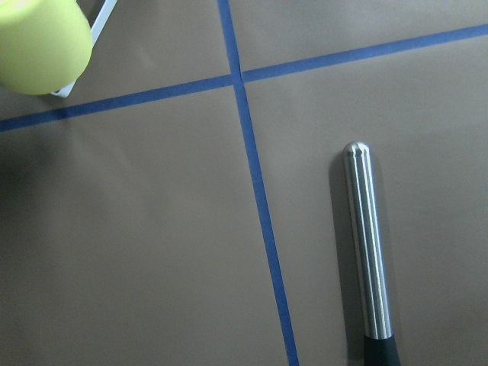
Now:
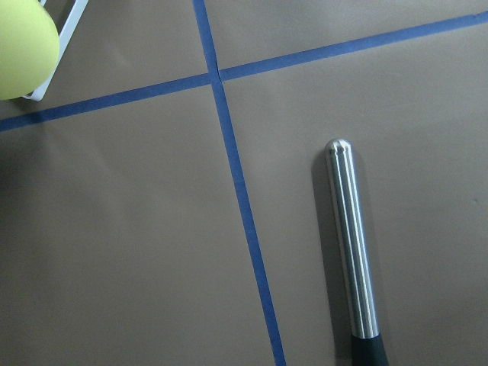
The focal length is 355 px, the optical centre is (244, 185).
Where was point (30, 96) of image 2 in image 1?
[57, 92]
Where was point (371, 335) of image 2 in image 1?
[384, 336]
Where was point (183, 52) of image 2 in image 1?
[207, 54]
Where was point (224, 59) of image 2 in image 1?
[247, 61]
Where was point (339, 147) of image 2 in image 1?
[358, 150]
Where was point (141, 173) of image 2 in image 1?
[162, 170]
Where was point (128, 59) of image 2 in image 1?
[153, 58]
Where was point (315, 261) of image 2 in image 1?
[330, 261]
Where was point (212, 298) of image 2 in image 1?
[228, 295]
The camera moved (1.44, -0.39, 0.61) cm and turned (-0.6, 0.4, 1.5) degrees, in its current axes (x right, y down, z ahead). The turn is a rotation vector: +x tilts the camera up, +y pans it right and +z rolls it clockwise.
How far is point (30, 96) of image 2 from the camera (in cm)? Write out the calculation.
Match in image 1: (57, 92)
Lens distortion: small
Without the rotation = (57, 92) rotated by (0.6, -0.4, -1.5) degrees = (51, 93)
Shift in x = 51 - 30 = 21 px
Pixels from centre = 51 - 244 = -193 px
Depth = (focal length · move right - pixels from centre · move ahead) / shift = (355 · 1.44 - (-193) · 0.61) / 21 = (511.2 - (-117.73)) / 21 = 628.93 / 21 = 29.9 cm
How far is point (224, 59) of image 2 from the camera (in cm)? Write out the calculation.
Match in image 1: (247, 61)
Lens distortion: small
Without the rotation = (247, 61) rotated by (0.6, -0.4, -1.5) degrees = (241, 57)
Shift in x = 241 - 224 = 17 px
Pixels from centre = 241 - 244 = -3 px
Depth = (focal length · move right - pixels from centre · move ahead) / shift = (355 · 1.44 - (-3) · 0.61) / 17 = (511.2 - (-1.83)) / 17 = 513.03 / 17 = 30.2 cm
